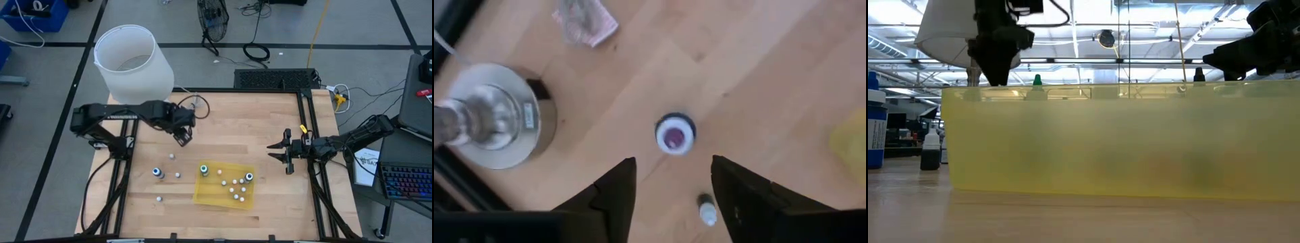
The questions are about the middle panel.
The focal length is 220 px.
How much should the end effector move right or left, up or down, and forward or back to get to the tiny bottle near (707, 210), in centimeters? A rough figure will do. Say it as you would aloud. Right by five centimetres, down by twelve centimetres, forward by ten centimetres.
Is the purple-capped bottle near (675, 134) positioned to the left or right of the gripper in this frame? Right.
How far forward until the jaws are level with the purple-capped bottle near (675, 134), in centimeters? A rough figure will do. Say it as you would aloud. Thirteen centimetres.
